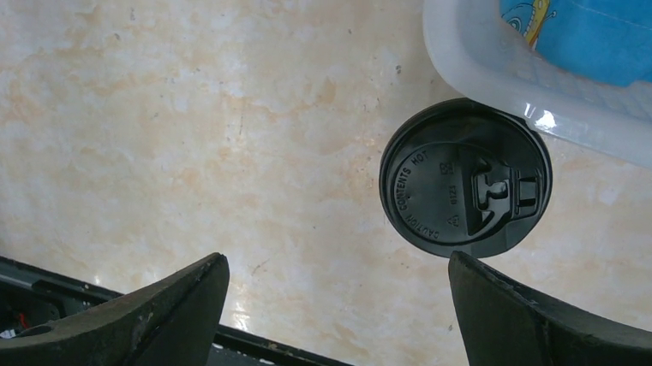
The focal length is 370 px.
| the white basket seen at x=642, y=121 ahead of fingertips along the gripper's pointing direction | 50 mm |
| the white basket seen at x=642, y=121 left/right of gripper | right |
